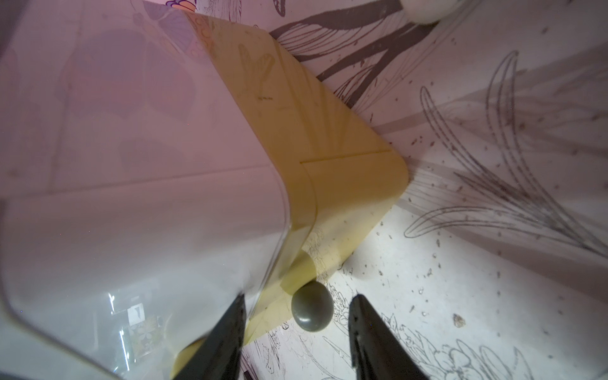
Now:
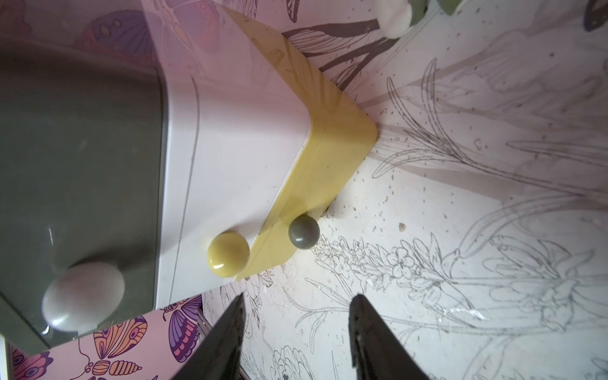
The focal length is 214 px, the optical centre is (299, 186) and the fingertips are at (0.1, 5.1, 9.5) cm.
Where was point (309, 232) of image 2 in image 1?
[317, 311]
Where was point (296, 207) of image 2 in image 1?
[301, 273]
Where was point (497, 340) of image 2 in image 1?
out of view
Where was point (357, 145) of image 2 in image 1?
[378, 204]
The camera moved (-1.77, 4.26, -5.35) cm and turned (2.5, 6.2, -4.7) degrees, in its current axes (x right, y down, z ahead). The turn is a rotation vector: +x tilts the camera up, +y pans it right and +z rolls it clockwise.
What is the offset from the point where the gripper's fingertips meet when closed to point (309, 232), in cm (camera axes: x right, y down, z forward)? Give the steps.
In image 1: (317, 311)
Lens distortion: small
Corrected for the turn = (317, 311) rotated by (-2.5, -6.2, 4.7) degrees = (283, 324)
Parallax in y = 324 - 232 = 92 px
Pixels from centre = 324 - 186 = 138 px
Depth = (focal length * move down - pixels from centre * move ahead) / parallax = (214 * 4.26 - 138 * (-5.35)) / 92 = (911.64 - (-738.3)) / 92 = 1649.94 / 92 = 17.9 cm
Right of the camera ~ 0.9 cm
Down from the camera ~ 3.6 cm
From the fingertips = (right, down, depth) - fingertips = (0.9, 3.6, 17.9) - (0.1, 5.1, 9.5) = (0.8, -1.5, 8.4) cm
Would closing now pinch that exact spot? no
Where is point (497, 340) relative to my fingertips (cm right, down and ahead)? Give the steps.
In image 1: out of view, so can't triangulate
Estimated depth ~ 12.4 cm
Right of the camera ~ 11.5 cm
Down from the camera ~ 8.4 cm
From the fingertips = (right, down, depth) - fingertips = (11.5, 8.4, 12.4) - (0.1, 5.1, 9.5) = (11.4, 3.3, 2.9) cm
Would closing now pinch that exact spot? no
